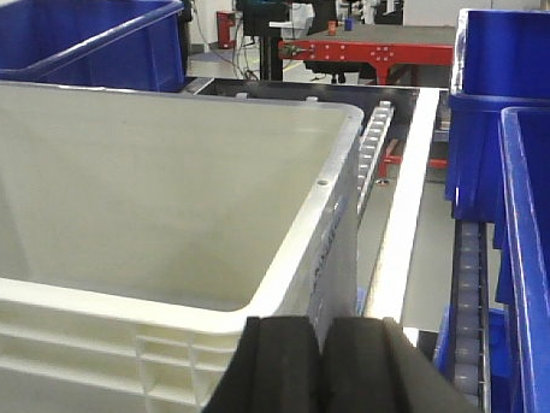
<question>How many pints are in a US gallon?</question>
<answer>8 pints</answer>
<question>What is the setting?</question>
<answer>An indoor workshop or warehouse-like space</answer>
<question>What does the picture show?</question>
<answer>A large off-white plastic bin stands beside metal rails and roller tracks, with blue bins around it and dark gripper fingers at the bottom edge.</answer>
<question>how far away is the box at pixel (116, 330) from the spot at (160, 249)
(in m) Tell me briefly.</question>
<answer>distance from the spot at (160, 249) to the box at pixel (116, 330) is roughly 0.350 meters</answer>
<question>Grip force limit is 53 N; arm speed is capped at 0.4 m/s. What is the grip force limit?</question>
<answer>The grip force limit is 53 N.</answer>
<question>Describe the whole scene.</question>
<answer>An off-white plastic bin that looks empty fills the left side, with blue bins behind it and along the right. Metal rails and rows of rollers run between them. In the background there is a table with a red frame, and dark gripper fingers reach in from the bottom.</answer>
